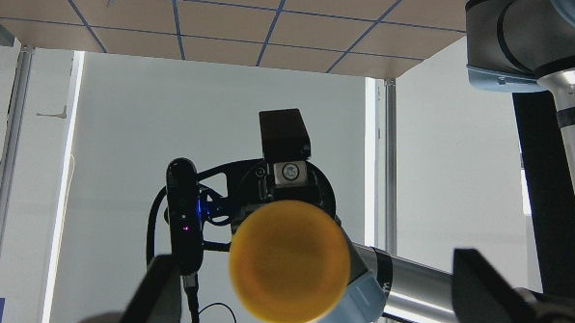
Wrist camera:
Question: What translation, sideways and vertical only, points the jaws at the cap near (289, 263) in millimetres? No need to be exact. Number only. Count right and down as positive.
Answer: -9, 1

